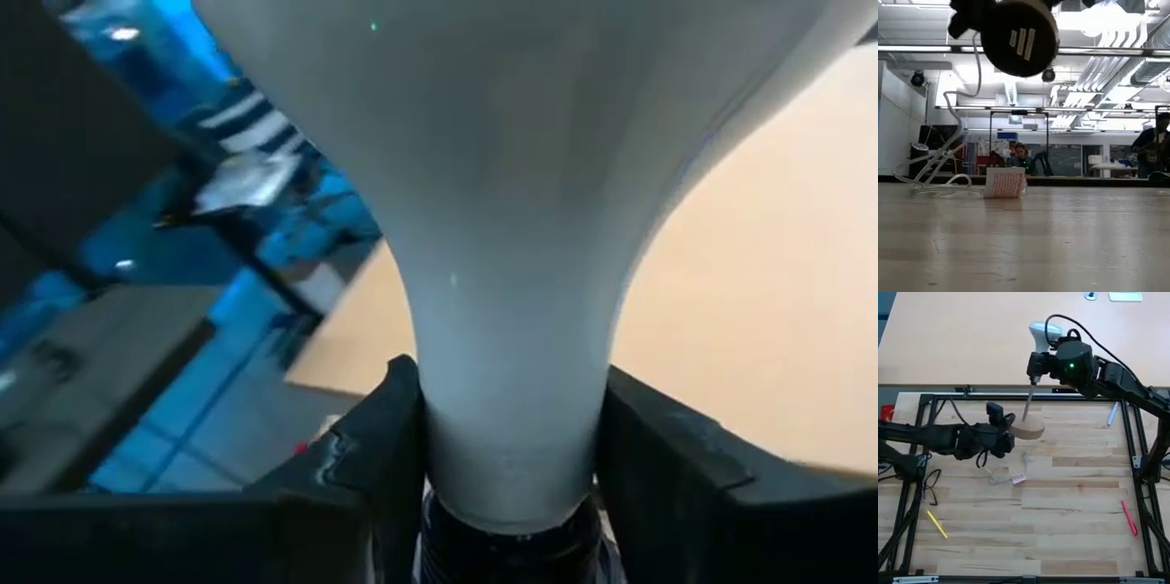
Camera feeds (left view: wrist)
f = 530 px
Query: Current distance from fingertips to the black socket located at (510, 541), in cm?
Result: 3.0 cm.
